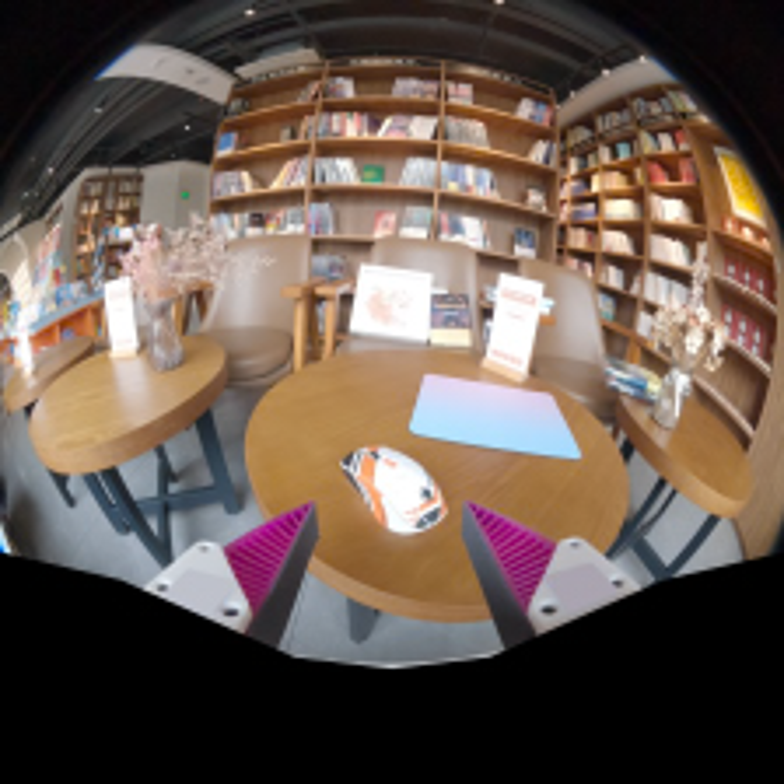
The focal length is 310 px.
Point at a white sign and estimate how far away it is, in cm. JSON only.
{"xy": [393, 306], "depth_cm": 111.5}
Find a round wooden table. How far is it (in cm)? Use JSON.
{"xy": [309, 428], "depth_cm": 40.1}
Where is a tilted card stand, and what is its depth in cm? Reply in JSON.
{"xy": [516, 327], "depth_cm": 59.5}
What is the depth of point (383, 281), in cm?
111.7
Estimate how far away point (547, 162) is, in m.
1.53
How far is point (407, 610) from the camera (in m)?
0.21
